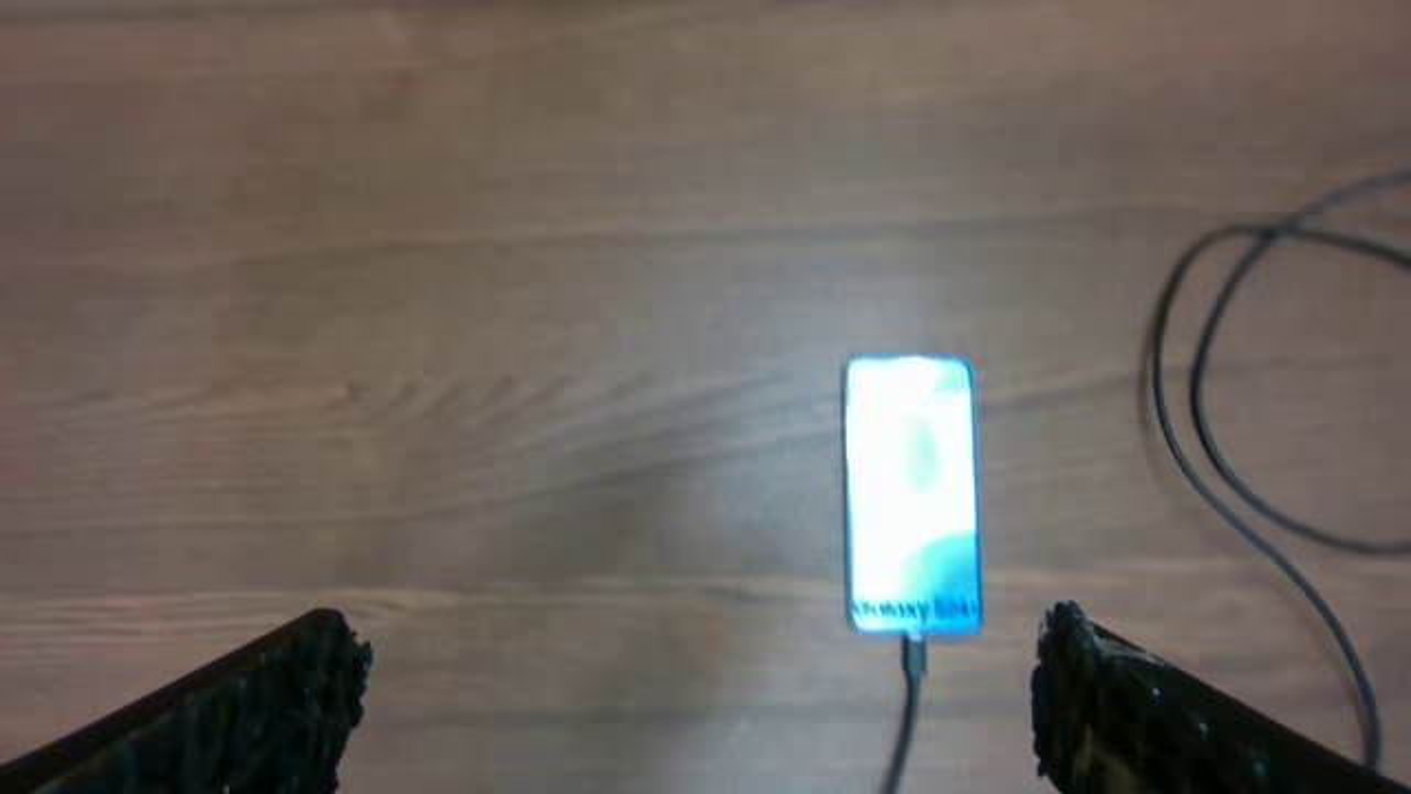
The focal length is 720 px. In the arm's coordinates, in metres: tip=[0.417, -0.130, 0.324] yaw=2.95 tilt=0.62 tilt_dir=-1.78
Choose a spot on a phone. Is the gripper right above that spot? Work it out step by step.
Phone: pixel (909, 393)
Where the gripper would land: (696, 550)
Error right in the picture ≈ 0.123 m
Error up in the picture ≈ 0.092 m
Picture right, in the arm's axes = (cos(yaw), sin(yaw)) = (cos(2.95), sin(2.95)) = (-0.982, 0.190)
Picture up, in the arm's axes = (-sin(yaw), cos(yaw)) = (-0.190, -0.982)
Move = error right × picture right + error up × picture up = 0.123 × (-0.982, 0.190) + 0.092 × (-0.190, -0.982) = (-0.138, -0.067) m
Target = tip + move = (0.417, -0.130) + (-0.138, -0.067) = (0.279, -0.197) m
Length of the move = √((-0.138)² + (-0.067)²) = 0.153 m
Lined up (within 0.02 m)? 0.153 ≥ 0.02, so no
